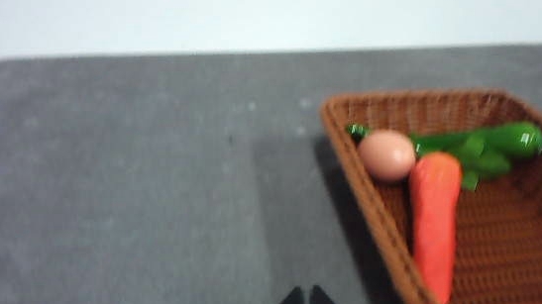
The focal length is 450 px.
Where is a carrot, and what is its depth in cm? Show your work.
Position in the image: (435, 175)
Opposite edges: (413, 226), (454, 229)
Size in pixels = √((454 - 413)² + (229 - 226)²) = 41 px
Actual size ≈ 2.8 cm
Distance from the camera = focal length · actual size / size in pixels = 450 · 2.8 / 41 = 30.7 cm
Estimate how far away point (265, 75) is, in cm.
61.9
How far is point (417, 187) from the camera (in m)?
0.329
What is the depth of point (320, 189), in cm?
39.9
